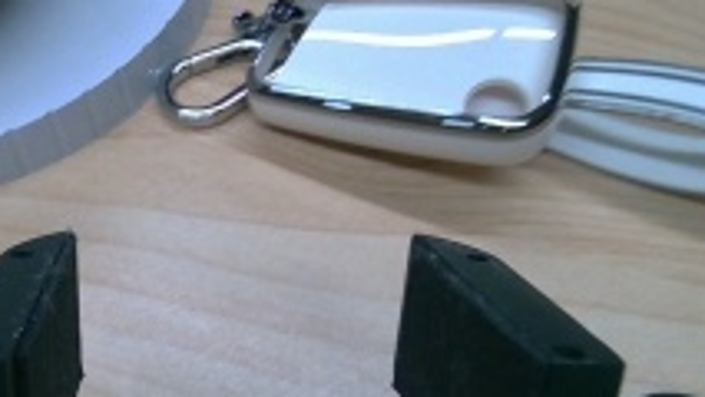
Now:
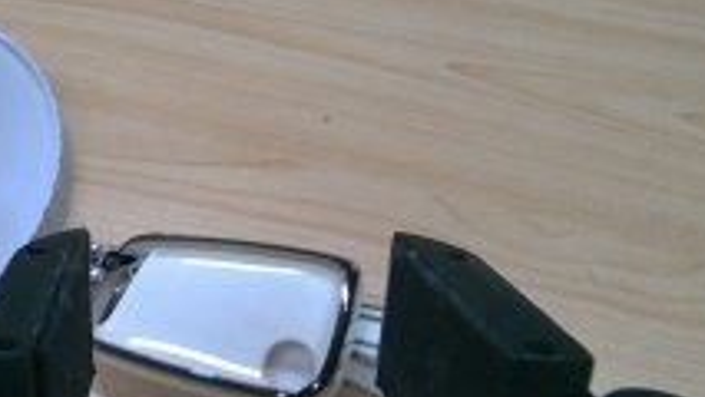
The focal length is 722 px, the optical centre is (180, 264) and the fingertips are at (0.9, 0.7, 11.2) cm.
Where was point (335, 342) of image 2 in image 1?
[555, 82]
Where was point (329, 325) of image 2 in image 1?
[549, 62]
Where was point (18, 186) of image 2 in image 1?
out of view
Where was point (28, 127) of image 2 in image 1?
out of view
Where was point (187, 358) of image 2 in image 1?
[372, 103]
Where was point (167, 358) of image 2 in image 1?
[347, 103]
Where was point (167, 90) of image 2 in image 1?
out of view
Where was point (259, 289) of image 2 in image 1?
[461, 30]
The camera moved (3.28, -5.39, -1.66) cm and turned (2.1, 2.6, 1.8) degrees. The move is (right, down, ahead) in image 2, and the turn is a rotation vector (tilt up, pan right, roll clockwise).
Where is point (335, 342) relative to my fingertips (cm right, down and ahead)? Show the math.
Same point in image 1: (555, 82)
Lens distortion: small
Without the rotation = (555, 82) rotated by (-2.1, -2.6, -1.8) degrees = (506, 103)
Disparity in y = 103 - 342 = -239 px
Pixels from centre = 103 - 264 = -161 px
Depth = (focal length * move down - pixels from centre * move ahead) / disparity = (722 * (-5.39) - (-161) * (-1.66)) / (-239) = (-3891.58 - 267.26) / (-239) = -4158.84 / (-239) = 17.4 cm
Right of the camera = (x - centre x) * depth / focal length = (335 - 180) * 17.4 / 722 = 3.7 cm
Down from the camera = (y - centre y) * depth / focal length = (342 - 264) * 17.4 / 722 = 1.9 cm
From the fingertips = (right, down, depth) - fingertips = (3.7, 1.9, 17.4) - (0.9, 0.7, 11.2) = (2.8, 1.2, 6.2) cm
Between the fingers? no
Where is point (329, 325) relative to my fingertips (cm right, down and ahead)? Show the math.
Same point in image 1: (549, 62)
Lens distortion: small
Without the rotation = (549, 62) rotated by (-2.1, -2.6, -1.8) degrees = (499, 84)
Disparity in y = 84 - 325 = -241 px
Pixels from centre = 84 - 264 = -180 px
Depth = (focal length * move down - pixels from centre * move ahead) / disparity = (722 * (-5.39) - (-180) * (-1.66)) / (-241) = (-3891.58 - 298.8) / (-241) = -4190.38 / (-241) = 17.4 cm
Right of the camera = (x - centre x) * depth / focal length = (329 - 180) * 17.4 / 722 = 3.6 cm
Down from the camera = (y - centre y) * depth / focal length = (325 - 264) * 17.4 / 722 = 1.5 cm
From the fingertips = (right, down, depth) - fingertips = (3.6, 1.5, 17.4) - (0.9, 0.7, 11.2) = (2.7, 0.8, 6.2) cm
Between the fingers? no
